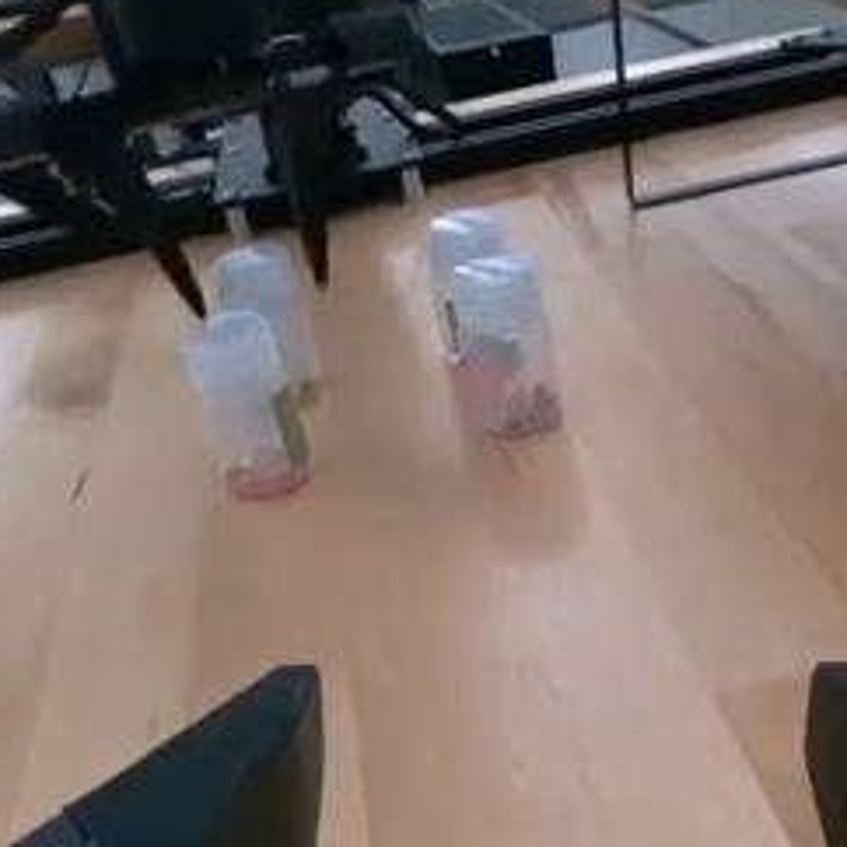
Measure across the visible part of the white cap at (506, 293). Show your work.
Physical span: about 3.0 cm
Endpoints: (456, 308), (537, 285)
Apparent span = sqrt((537 - 456)^2 + (308 - 285)^2) = 84 px
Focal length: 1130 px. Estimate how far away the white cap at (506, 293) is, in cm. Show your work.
Distance from the camera = focal length * physical span / apparent span = 1130 * 3.0 / 84 = 40.4 cm
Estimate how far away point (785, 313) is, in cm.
47.6
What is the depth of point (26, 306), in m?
0.65
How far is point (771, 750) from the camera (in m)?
0.28
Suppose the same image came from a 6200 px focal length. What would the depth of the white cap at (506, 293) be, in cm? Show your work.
Distance from the camera = focal length * physical span / apparent span = 6200 * 3.0 / 84 = 221.4 cm
